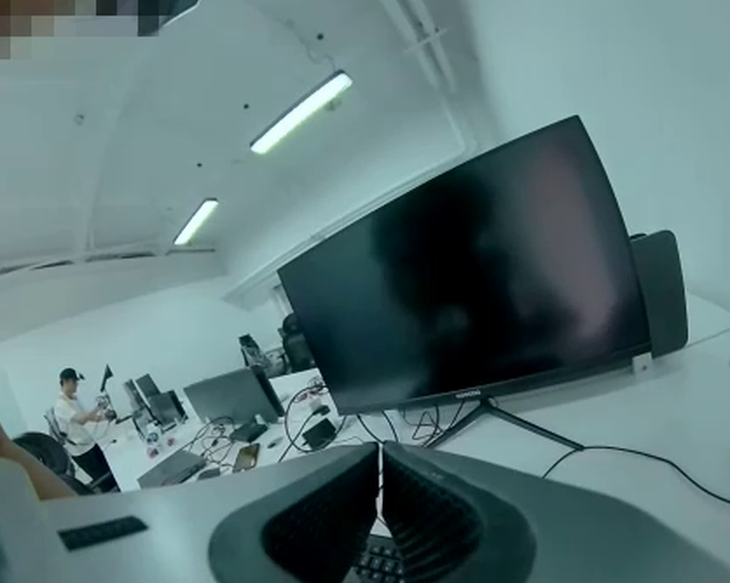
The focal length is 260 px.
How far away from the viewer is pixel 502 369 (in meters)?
0.382

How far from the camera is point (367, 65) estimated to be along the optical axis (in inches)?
92.84

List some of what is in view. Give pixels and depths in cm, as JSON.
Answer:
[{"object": "dark curved monitor", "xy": [472, 273], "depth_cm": 38.3}]

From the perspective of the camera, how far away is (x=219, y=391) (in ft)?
3.545

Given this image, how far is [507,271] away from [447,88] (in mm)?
3149

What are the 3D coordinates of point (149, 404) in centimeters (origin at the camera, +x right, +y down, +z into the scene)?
(-182.8, 90.5, 178.9)

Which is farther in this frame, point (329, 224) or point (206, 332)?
point (206, 332)

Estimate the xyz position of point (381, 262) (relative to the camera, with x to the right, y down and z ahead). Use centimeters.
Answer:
(2.8, -5.0, 45.4)

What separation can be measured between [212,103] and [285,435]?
3012 millimetres

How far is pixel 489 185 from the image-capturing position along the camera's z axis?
1.151 ft

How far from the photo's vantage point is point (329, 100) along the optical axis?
2.166 metres

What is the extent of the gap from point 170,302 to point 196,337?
0.706 meters

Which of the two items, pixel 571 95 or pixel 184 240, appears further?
pixel 184 240

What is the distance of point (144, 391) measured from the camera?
2.110 m

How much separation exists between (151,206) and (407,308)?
4.223 m

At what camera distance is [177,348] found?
3.618m

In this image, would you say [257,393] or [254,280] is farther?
[254,280]

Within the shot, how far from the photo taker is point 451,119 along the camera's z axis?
8.246 ft
